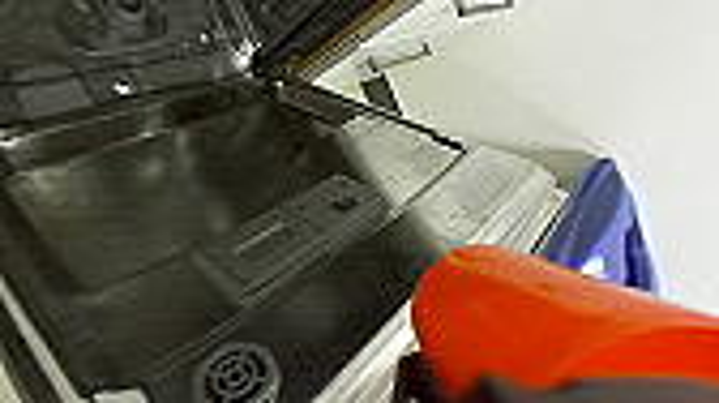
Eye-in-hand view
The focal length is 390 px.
Depth of point (310, 255) from the viewer? (Unit: cm) No need to be exact.
Answer:
34 centimeters
How far is point (494, 297) from where the picture was taken? (Unit: cm) No need to be exact.
Answer:
12 centimeters
For this image, determine the depth of point (644, 246). (Unit: cm) No need to be exact.
Answer:
82 centimeters
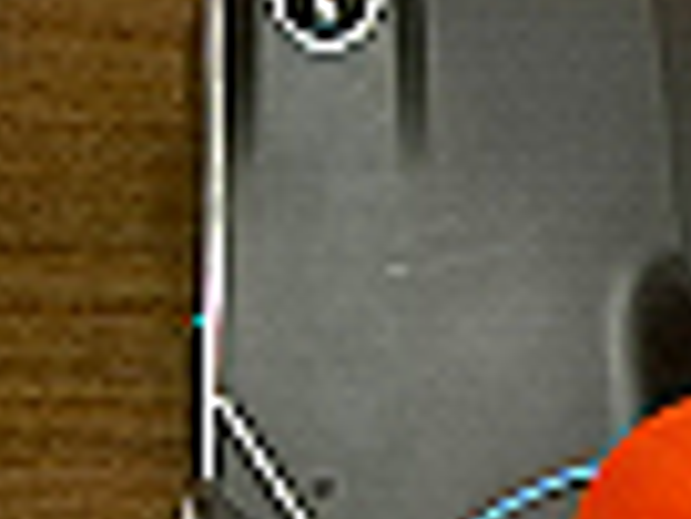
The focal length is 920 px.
Depth of point (198, 391) from the viewer? (Unit: cm) No need to be exact.
Answer:
42 centimeters
How far is point (228, 351) from where the picture was taken? (Unit: cm) No need to be exact.
Answer:
42 centimeters
For this image, determine the depth of point (645, 86). (Unit: cm) No need to be exact.
Answer:
46 centimeters
